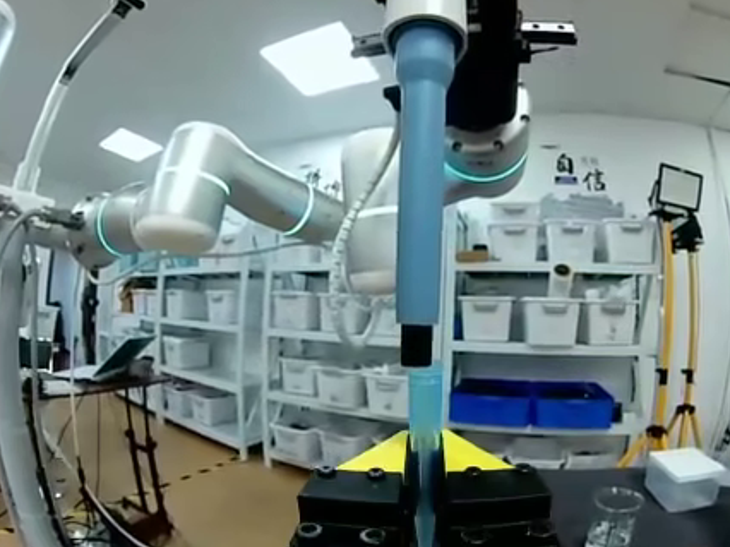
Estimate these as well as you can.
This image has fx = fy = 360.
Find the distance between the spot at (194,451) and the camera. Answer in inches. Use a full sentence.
The z-distance from the camera to the spot at (194,451) is 89.6 inches.
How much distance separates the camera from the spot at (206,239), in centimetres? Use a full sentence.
Along the camera's viewing axis, the spot at (206,239) is 47.9 centimetres out.
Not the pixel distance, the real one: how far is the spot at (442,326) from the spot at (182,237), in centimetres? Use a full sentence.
From the spot at (442,326) to the spot at (182,237) it is 156.6 centimetres.
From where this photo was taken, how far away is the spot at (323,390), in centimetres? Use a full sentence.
Seen from the camera, the spot at (323,390) lies at a depth of 203.3 centimetres.
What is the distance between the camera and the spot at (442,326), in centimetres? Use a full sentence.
The z-distance from the camera to the spot at (442,326) is 183.6 centimetres.
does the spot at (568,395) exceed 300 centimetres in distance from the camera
No
